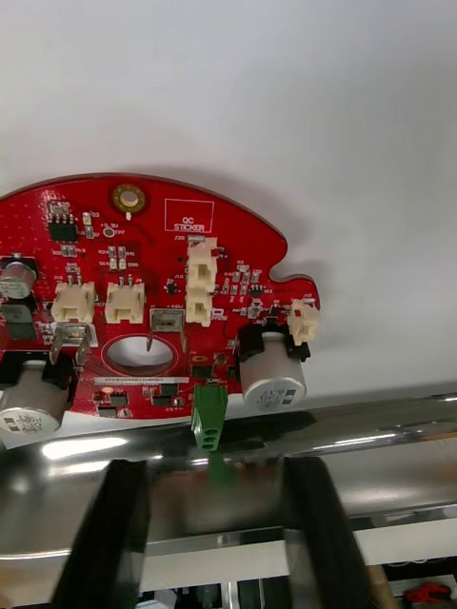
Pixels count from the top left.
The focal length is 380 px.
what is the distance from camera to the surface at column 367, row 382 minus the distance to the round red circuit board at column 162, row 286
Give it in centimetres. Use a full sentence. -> The distance from the camera to the surface at column 367, row 382 minus the distance to the round red circuit board at column 162, row 286 comes out to 4.2 cm.
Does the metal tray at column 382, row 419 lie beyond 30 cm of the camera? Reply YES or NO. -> NO
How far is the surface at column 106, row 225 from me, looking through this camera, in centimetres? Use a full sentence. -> In this image, the depth of the surface at column 106, row 225 is roughly 7.3 cm.
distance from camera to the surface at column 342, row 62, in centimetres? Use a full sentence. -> The surface at column 342, row 62 is at a depth of 7.3 cm.
